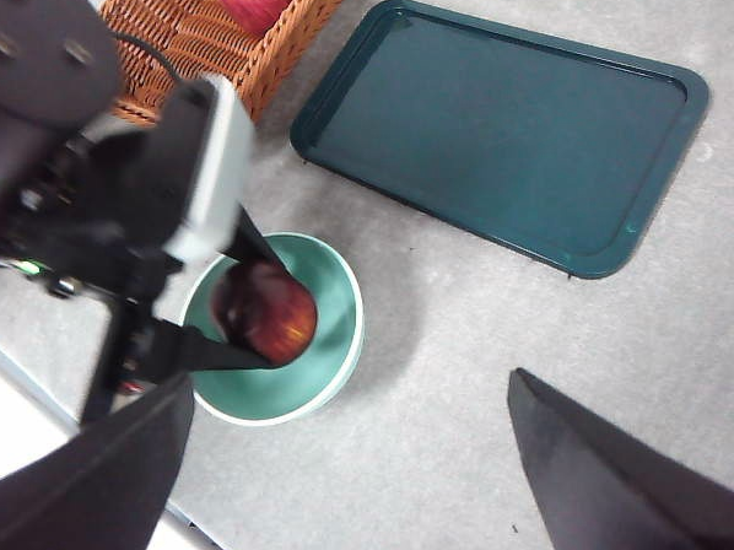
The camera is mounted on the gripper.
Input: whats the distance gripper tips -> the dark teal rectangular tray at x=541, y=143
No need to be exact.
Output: 31 centimeters
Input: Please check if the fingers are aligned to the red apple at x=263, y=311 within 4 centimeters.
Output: nope
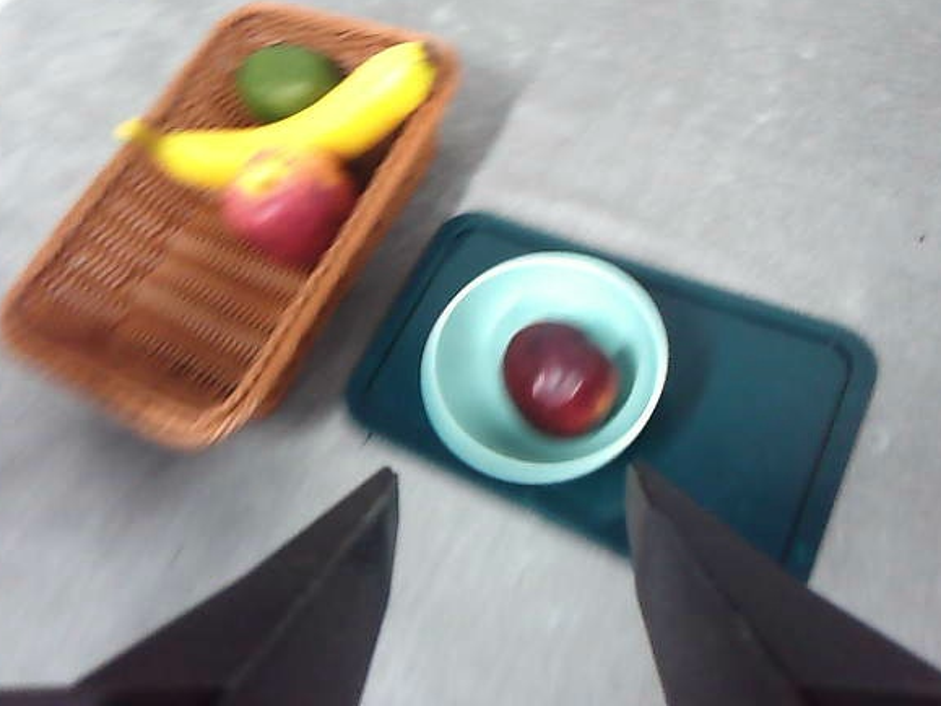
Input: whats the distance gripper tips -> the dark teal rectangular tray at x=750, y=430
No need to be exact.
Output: 29 centimeters
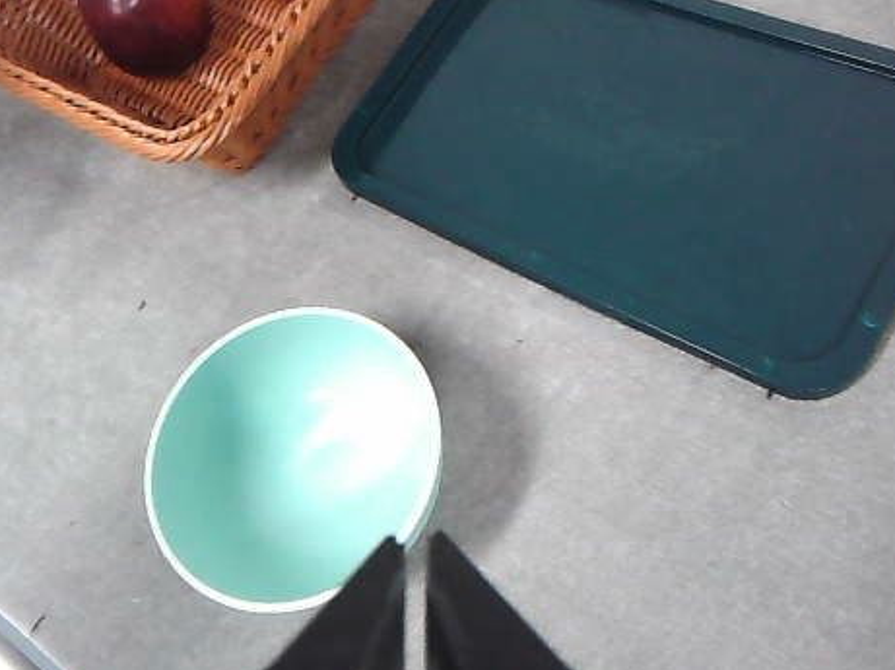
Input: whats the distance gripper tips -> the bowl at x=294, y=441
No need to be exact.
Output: 28 centimeters
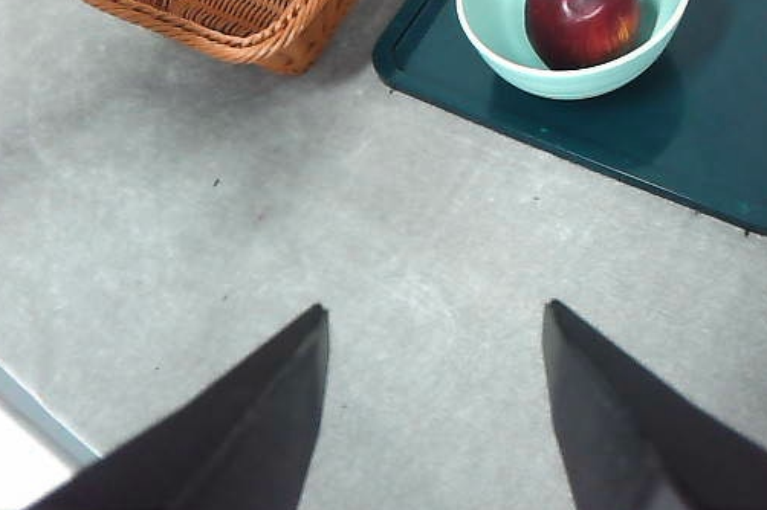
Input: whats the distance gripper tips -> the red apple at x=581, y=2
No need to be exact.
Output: 27 centimeters
